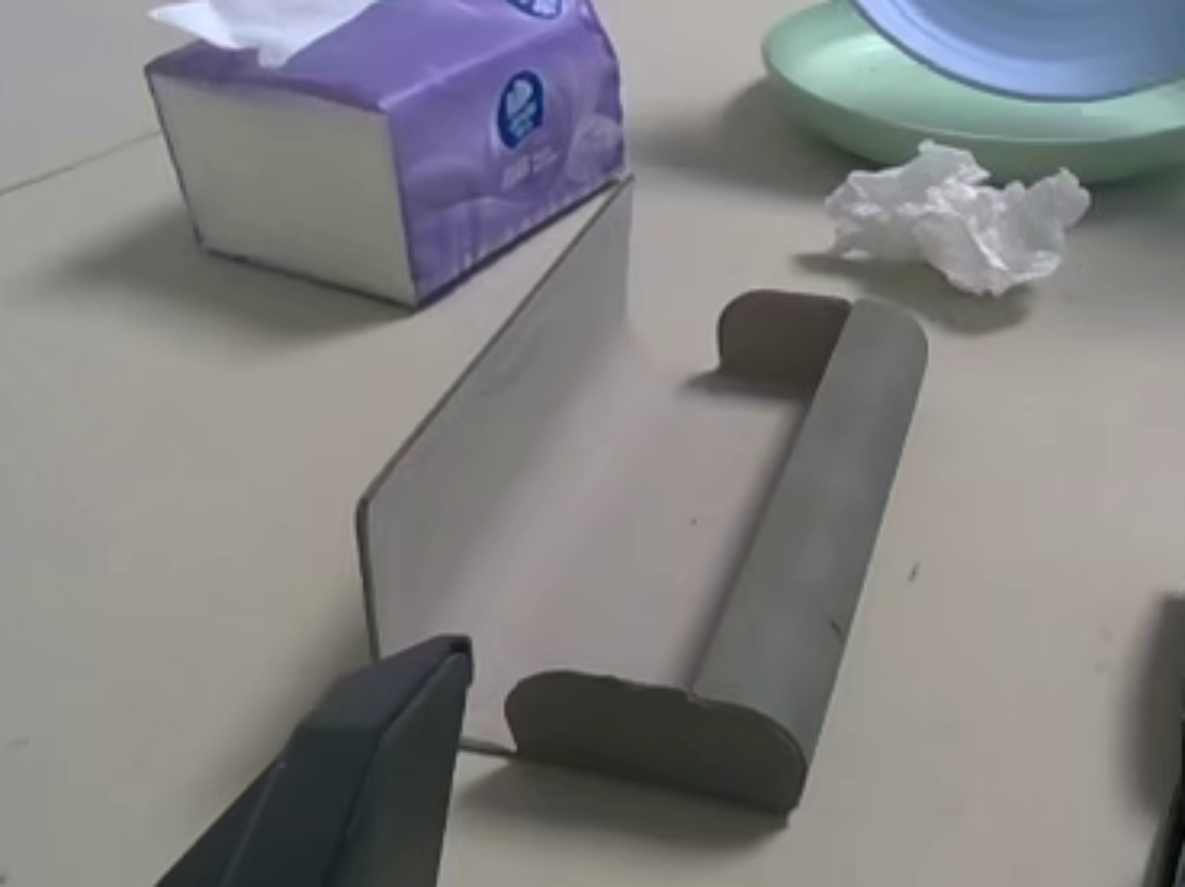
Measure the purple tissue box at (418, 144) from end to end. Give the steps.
Actual span ≈ 14.7 cm
Edges: (189, 202), (619, 94)
Apparent span = sqrt((619 - 189)^2 + (202 - 94)^2) = 443 px
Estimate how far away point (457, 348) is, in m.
0.373
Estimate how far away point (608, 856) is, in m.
0.236
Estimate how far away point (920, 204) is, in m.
0.405
